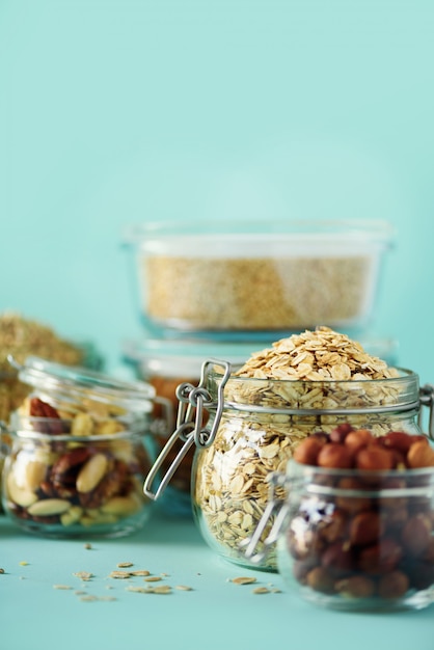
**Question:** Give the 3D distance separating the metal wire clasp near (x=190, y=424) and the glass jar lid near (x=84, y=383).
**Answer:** About 98 millimetres apart.

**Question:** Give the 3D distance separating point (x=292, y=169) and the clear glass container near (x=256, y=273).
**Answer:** About 182 millimetres apart.

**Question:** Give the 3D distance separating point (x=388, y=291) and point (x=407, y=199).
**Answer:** About 68 millimetres apart.

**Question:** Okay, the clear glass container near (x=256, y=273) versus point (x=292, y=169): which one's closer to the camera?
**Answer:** It looks like the clear glass container near (x=256, y=273) is nearer.

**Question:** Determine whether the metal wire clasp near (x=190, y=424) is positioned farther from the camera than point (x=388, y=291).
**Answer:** no

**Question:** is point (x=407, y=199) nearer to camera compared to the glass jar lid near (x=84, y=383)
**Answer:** no

